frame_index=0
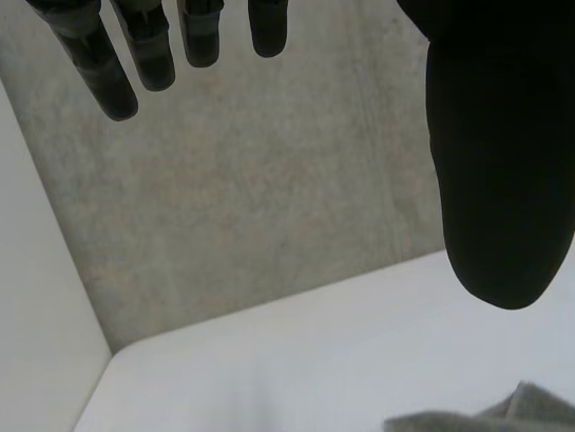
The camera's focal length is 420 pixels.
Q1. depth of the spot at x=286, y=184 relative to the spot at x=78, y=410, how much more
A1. 0.145 m

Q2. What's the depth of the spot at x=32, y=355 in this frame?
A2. 0.528 m

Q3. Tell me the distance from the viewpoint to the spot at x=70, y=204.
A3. 0.696 m

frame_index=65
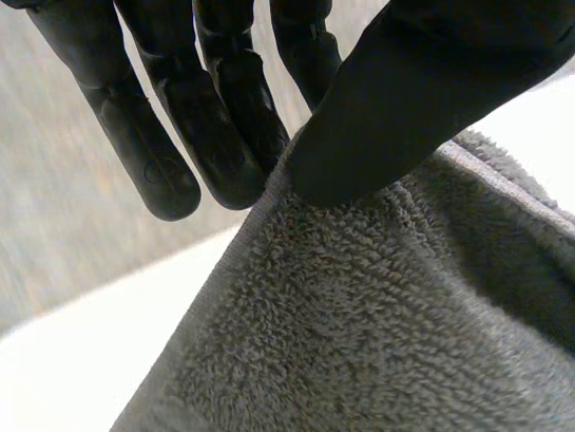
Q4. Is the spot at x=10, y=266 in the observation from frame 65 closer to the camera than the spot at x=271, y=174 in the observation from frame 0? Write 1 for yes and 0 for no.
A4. 1

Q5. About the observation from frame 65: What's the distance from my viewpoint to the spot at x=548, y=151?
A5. 0.550 m

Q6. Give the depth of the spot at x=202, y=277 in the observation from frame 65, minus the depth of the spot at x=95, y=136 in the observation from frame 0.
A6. -0.131 m

